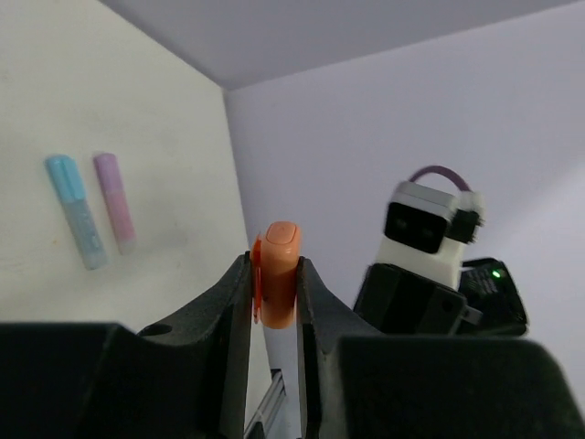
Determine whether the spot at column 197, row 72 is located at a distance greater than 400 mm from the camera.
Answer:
yes
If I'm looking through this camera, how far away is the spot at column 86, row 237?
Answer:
By my estimate, the spot at column 86, row 237 is 362 mm from the camera.
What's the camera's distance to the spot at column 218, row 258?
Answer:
The z-distance from the camera to the spot at column 218, row 258 is 672 mm.
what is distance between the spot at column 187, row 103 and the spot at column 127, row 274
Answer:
The spot at column 187, row 103 and the spot at column 127, row 274 sit about 352 mm from each other.
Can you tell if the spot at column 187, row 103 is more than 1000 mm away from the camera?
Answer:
no
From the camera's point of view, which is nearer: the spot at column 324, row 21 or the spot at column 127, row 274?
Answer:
Between the spot at column 324, row 21 and the spot at column 127, row 274, the one that comes first in depth is the spot at column 127, row 274.
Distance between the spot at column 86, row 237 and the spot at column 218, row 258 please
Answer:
The direct distance between the spot at column 86, row 237 and the spot at column 218, row 258 works out to 323 mm.
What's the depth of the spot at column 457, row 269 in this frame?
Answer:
The spot at column 457, row 269 lies at roughly 252 mm from the camera.
